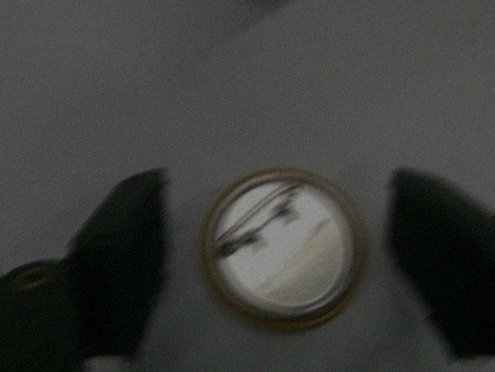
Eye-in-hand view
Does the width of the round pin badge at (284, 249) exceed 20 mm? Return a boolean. True
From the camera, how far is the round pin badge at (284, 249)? The camera's distance to the round pin badge at (284, 249) comes out to 110 mm.
